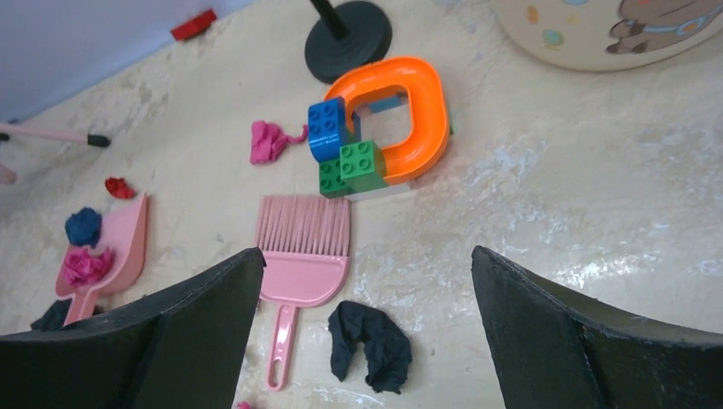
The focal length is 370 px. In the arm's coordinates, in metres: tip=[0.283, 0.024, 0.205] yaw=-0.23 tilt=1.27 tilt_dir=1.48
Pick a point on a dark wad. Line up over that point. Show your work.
Dark wad: at (370, 343)
Going straight down, the gripper lands at: (457, 327)
Offset right in the image ≈ -0.070 m
Offset up in the image ≈ -0.011 m
Image right, in the arm's axes = (cos(yaw), sin(yaw)) = (cos(-0.23), sin(-0.23)) = (0.974, -0.228)
Image up, in the arm's axes = (-sin(yaw), cos(yaw)) = (0.228, 0.974)
Move = offset right × image right + offset up × image up = -0.070 × (0.974, -0.228) + (-0.011) × (0.228, 0.974) = (-0.071, 0.005) m
Target = tip + move = (0.283, 0.024) + (-0.071, 0.005) = (0.212, 0.029) m
Length of the move = √((-0.071)² + 0.005²) = 0.071 m
Lined up before the move (within 0.02 m)? 0.071 ≥ 0.02, so no
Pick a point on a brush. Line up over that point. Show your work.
Brush: at (303, 255)
Going straight down, the gripper lands at: (457, 327)
Offset right in the image ≈ -0.144 m
Offset up in the image ≈ 0.075 m
Image right, in the arm's axes = (cos(yaw), sin(yaw)) = (cos(-0.23), sin(-0.23)) = (0.974, -0.228)
Image up, in the arm's axes = (-sin(yaw), cos(yaw)) = (0.228, 0.974)
Move = offset right × image right + offset up × image up = -0.144 × (0.974, -0.228) + 0.075 × (0.228, 0.974) = (-0.123, 0.106) m
Target = tip + move = (0.283, 0.024) + (-0.123, 0.106) = (0.160, 0.130) m
Length of the move = √((-0.123)² + 0.106²) = 0.162 m
Lined up before the move (within 0.02 m)? 0.162 ≥ 0.02, so no
